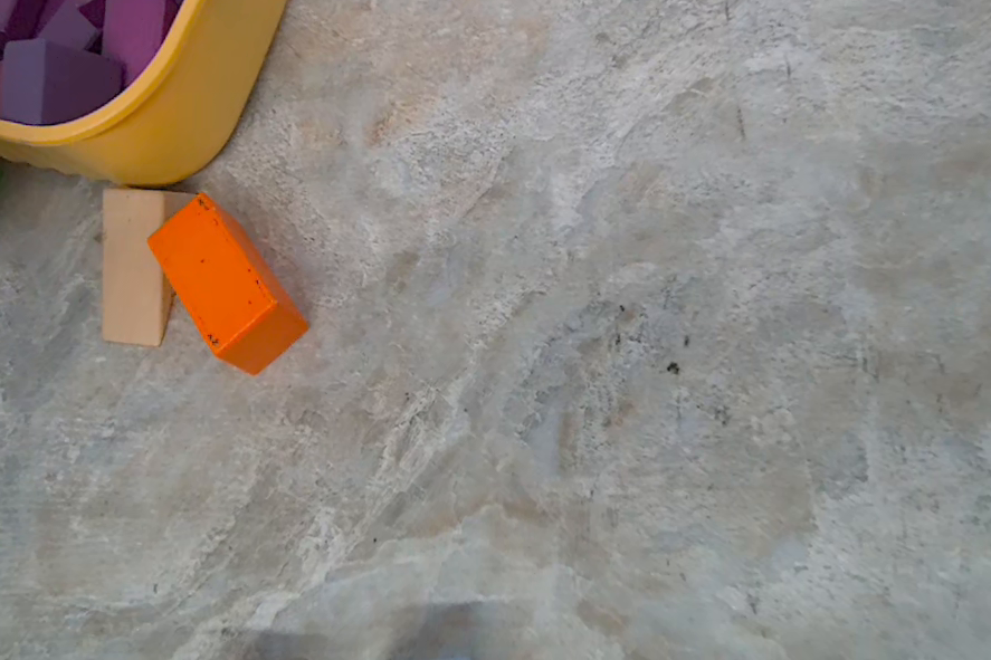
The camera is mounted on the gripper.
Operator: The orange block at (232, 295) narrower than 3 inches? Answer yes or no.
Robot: yes
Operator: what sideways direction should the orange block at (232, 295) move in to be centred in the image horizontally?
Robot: right
